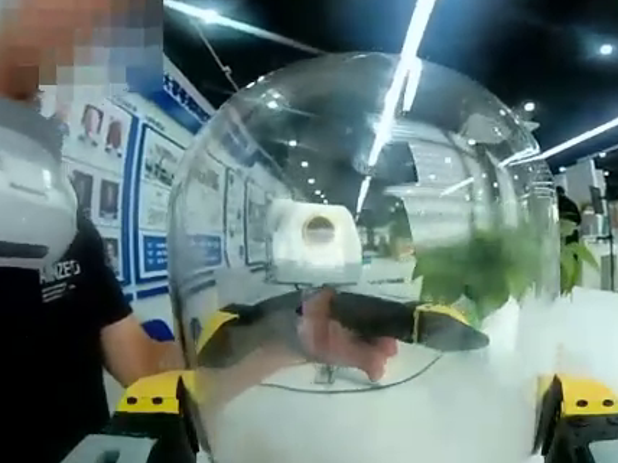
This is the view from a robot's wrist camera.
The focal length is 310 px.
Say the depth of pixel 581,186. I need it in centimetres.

Estimated at 304.4 cm.

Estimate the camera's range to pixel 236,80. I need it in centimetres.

It's 306.5 cm away.

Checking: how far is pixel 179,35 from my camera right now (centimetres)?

Approximately 213.0 cm.

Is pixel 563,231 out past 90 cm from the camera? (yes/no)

No.

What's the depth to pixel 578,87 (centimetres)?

209.4 cm from the camera.

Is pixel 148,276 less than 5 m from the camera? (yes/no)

Yes.

